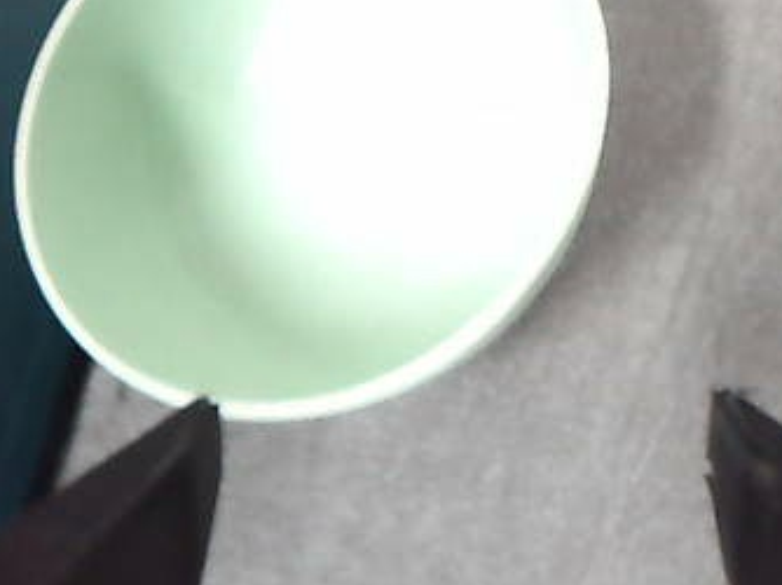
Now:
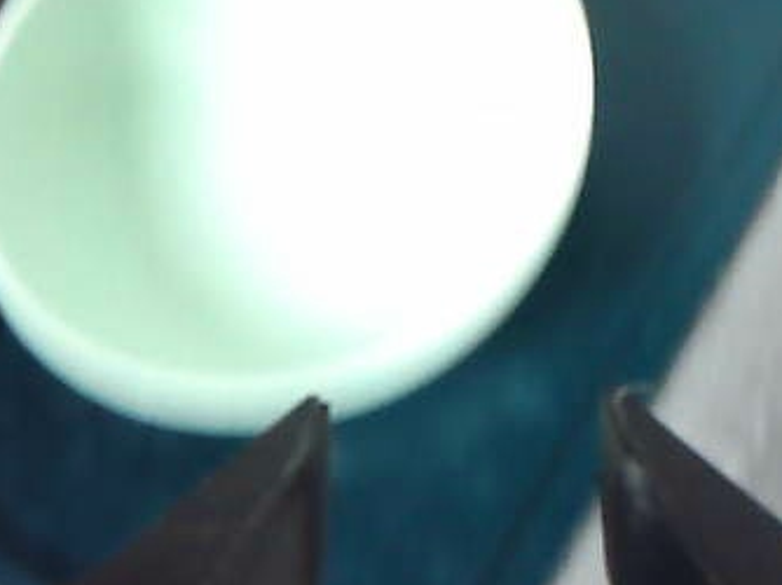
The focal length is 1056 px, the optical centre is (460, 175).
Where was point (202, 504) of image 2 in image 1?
on the gripper
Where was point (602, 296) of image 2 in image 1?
hidden
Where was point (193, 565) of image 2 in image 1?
on the gripper
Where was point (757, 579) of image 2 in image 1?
on the gripper
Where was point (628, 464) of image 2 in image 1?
on the gripper
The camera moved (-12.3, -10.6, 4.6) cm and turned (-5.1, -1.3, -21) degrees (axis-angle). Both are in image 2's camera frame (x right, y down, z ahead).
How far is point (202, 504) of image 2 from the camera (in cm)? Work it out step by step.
Match in image 1: it moves with the camera, so can't triangulate
Estimated depth ≈ 9.6 cm
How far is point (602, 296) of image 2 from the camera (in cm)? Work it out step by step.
Match in image 1: hidden, so can't triangulate
Estimated depth ≈ 25.4 cm
